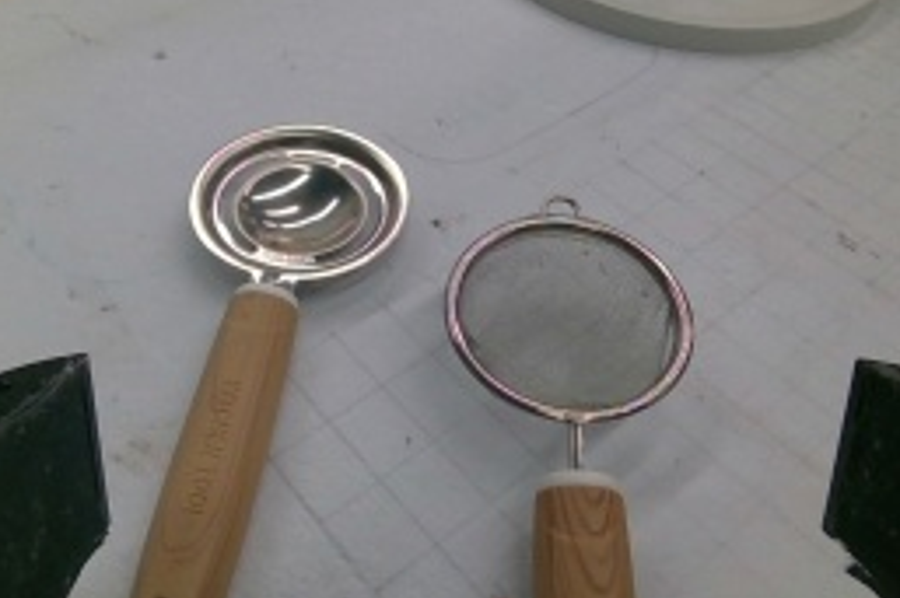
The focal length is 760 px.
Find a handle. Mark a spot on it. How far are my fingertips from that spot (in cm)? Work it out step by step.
Where the fingertips would meet: pixel (458, 387), depth ≈ 11.2 cm
Handle: pixel (201, 522), depth ≈ 18.0 cm
Ahead = object depth - fingertip depth = 18.0 - 11.2 = 6.8 cm
Right of the fingertips ≈ -5.4 cm
Down from the fingertips ≈ 3.6 cm
Straight-line distance = √(ahead² + right² + down²) = √(6.8² + (-5.4)² + 3.6²) = 9.4 cm
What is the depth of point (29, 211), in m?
0.27
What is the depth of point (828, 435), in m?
0.22
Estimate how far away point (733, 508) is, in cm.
20.5
